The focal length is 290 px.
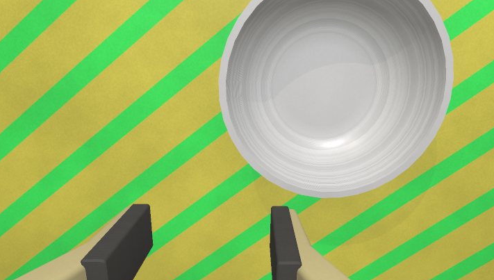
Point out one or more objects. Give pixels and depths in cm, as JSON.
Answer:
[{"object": "bowl", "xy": [335, 84], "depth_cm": 14.3}]

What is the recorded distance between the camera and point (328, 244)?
16.6 centimetres

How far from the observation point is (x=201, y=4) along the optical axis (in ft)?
0.468

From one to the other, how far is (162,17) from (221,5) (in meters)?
0.029

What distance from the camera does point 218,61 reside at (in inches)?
5.82

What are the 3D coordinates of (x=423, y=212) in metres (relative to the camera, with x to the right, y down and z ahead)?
(0.099, 0.040, 0.159)

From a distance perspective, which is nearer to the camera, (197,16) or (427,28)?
(427,28)

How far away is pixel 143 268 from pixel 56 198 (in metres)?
0.063

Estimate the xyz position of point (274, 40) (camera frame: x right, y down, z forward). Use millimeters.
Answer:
(13, -45, 136)

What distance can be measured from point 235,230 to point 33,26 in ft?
0.476

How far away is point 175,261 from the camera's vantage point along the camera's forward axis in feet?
0.569

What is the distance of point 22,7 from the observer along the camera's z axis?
0.147 metres

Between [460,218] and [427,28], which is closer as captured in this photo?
[427,28]

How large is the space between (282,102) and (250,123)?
2.2 centimetres

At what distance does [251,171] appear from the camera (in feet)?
0.522

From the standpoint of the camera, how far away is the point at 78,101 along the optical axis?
0.511 feet

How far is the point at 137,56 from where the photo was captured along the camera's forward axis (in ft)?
0.490
